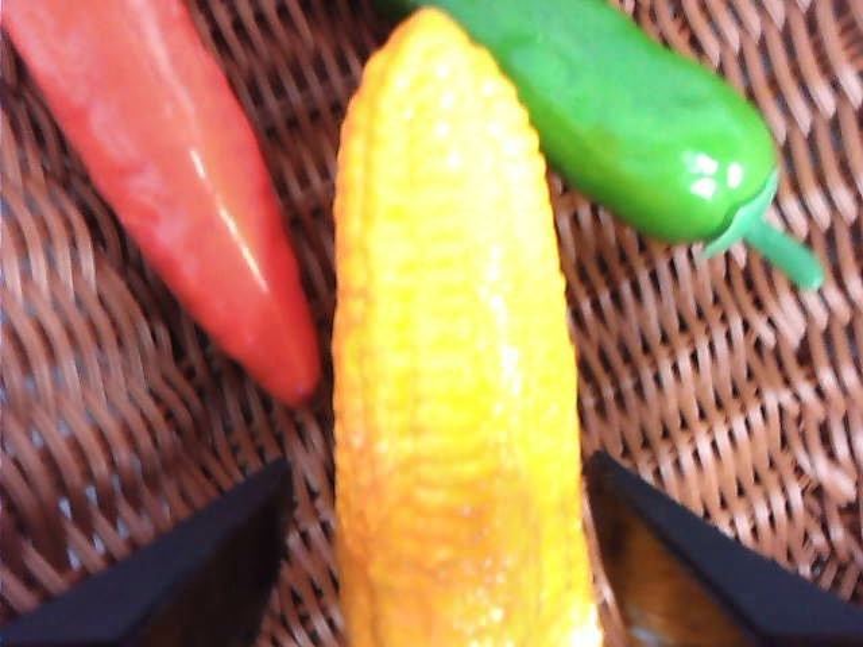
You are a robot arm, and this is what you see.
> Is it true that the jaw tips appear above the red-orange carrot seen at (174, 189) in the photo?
no
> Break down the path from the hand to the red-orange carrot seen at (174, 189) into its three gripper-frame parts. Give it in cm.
5 cm to the left; 5 cm up; 2 cm forward
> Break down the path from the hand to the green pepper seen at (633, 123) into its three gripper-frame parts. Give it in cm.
4 cm to the right; 7 cm up; 2 cm forward
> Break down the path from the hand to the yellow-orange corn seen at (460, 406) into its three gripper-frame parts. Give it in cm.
0 cm to the right; 2 cm up; 1 cm back
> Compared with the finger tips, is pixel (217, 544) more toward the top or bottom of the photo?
bottom
